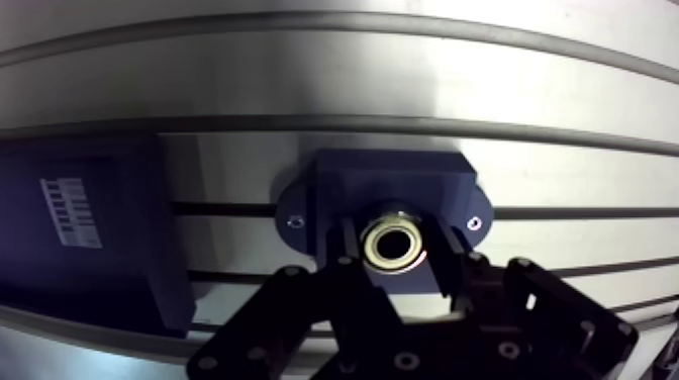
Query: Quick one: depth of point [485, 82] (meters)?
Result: About 0.174 meters.
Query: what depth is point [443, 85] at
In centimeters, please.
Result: 17.6 centimeters, roughly.
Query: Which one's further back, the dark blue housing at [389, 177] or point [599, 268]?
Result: Point [599, 268].
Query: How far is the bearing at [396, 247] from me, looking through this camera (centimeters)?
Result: Around 18.0 centimeters.
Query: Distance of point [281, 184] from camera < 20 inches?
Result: yes
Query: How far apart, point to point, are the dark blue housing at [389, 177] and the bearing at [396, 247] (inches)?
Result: approx 1.3 inches
